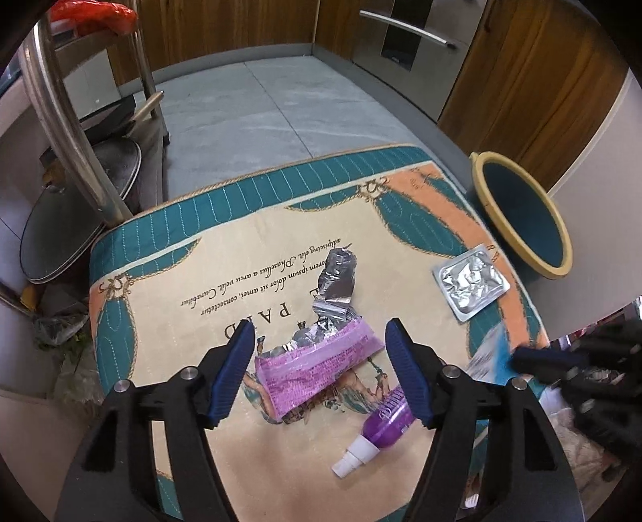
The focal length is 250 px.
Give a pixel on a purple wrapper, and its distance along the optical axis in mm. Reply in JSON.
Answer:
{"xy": [317, 370], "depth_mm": 156}

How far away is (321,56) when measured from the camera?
1089mm

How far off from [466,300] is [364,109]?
901 millimetres

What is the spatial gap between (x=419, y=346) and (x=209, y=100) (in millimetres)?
1118

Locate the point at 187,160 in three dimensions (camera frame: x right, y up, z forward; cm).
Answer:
(-38.6, 30.7, 61.0)

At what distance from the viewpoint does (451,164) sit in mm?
692

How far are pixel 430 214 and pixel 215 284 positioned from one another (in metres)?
0.262

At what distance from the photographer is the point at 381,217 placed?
0.276m

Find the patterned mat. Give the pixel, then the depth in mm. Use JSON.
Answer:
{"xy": [181, 281], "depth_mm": 213}

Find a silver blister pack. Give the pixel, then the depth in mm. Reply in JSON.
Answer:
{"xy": [472, 283], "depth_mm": 237}

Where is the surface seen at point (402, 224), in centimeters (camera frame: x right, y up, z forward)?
(9.9, 4.6, 27.5)

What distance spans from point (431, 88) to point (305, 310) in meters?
0.834

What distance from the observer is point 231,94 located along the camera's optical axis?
2.696 feet

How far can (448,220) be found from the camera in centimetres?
28.6

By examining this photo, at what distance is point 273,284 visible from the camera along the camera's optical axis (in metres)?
0.226

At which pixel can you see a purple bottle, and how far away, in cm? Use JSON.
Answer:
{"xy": [377, 434], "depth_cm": 14.9}

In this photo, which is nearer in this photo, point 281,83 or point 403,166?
point 403,166

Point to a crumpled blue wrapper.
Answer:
[494, 353]

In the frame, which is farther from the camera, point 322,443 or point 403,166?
point 403,166

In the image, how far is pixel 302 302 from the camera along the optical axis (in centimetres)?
22.2

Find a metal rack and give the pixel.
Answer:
(72, 133)

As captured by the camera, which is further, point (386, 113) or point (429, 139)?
point (386, 113)

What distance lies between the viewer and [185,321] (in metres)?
0.197
